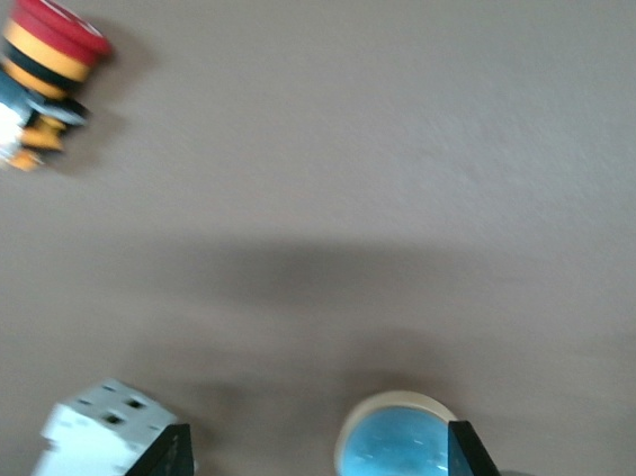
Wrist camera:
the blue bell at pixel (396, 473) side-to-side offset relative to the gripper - 3.1 cm to the right
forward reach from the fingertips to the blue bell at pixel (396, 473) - 1.4 cm
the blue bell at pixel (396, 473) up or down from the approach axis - down
